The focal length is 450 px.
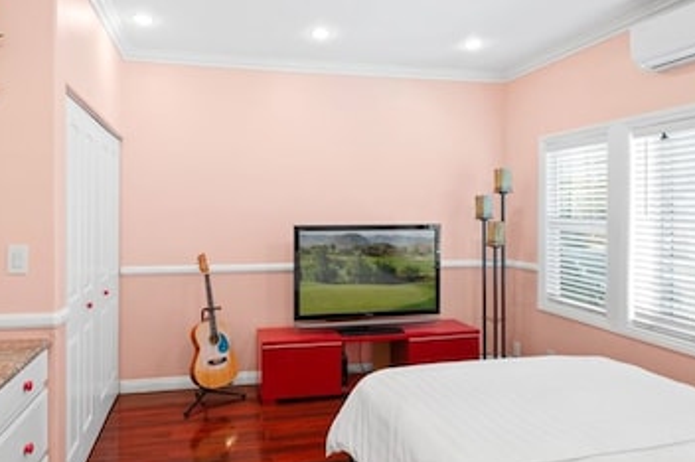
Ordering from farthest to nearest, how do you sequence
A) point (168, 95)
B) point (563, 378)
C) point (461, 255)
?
point (461, 255)
point (168, 95)
point (563, 378)

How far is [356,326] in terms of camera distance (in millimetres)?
3785

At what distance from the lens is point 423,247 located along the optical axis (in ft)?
12.7

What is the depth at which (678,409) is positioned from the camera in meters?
2.00

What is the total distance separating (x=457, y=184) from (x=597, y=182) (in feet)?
3.65

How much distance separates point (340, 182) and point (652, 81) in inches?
86.7

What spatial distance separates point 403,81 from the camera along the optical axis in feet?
13.2

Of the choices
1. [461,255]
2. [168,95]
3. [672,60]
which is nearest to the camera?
[672,60]

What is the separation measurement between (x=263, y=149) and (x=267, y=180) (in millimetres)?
266

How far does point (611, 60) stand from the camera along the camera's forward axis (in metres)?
3.26

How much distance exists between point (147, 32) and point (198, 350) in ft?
7.63

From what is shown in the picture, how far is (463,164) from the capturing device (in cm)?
422

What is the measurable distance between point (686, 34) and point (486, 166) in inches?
71.7

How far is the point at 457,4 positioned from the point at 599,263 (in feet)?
6.80

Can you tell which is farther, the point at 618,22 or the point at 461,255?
the point at 461,255

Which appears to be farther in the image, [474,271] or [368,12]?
[474,271]

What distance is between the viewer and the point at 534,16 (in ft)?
10.00

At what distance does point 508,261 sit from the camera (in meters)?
4.30

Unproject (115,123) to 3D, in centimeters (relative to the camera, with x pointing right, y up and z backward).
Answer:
(-171, 79, -301)

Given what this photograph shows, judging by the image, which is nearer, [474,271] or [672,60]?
[672,60]

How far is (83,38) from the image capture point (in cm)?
217

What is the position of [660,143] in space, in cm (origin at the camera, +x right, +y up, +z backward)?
(190, 56, -303)

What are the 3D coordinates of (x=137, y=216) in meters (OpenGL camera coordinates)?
(-1.69, 0.13, -3.33)
